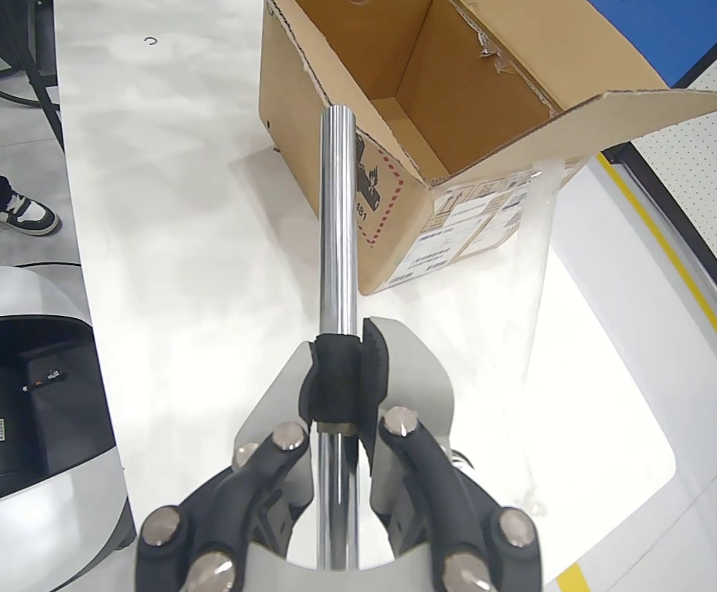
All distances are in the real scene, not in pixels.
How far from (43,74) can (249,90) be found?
57.5 cm

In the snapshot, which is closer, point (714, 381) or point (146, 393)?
point (146, 393)

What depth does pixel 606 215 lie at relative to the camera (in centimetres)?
170.8

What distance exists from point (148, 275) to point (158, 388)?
11.6 cm

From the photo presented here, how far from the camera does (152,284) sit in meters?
0.334

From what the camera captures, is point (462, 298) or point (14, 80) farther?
point (14, 80)

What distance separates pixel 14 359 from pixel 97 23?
0.601 m

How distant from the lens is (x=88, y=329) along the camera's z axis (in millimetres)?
651

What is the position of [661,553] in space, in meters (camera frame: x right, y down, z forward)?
(1.002, 0.844, 0.992)

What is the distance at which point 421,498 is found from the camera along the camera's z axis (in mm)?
68

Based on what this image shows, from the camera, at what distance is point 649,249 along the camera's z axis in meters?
1.691

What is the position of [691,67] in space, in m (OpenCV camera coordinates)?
(1.567, -1.087, 1.578)

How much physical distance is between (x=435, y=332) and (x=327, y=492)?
0.950 feet

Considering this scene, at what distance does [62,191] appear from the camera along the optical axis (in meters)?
1.014

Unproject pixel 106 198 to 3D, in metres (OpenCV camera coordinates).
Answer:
(-0.274, -0.102, 0.366)

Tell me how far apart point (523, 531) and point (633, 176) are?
2524 mm

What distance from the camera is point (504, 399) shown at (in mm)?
371

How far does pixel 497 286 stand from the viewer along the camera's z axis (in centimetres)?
44.7

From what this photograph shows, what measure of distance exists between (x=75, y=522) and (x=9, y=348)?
0.346m

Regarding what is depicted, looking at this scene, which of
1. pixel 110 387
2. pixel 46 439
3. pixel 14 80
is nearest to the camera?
pixel 110 387

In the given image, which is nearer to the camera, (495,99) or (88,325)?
(495,99)

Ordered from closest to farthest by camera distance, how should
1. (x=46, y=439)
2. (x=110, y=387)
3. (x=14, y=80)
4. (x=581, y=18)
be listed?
(x=110, y=387)
(x=581, y=18)
(x=46, y=439)
(x=14, y=80)

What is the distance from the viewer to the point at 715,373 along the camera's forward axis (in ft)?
4.744
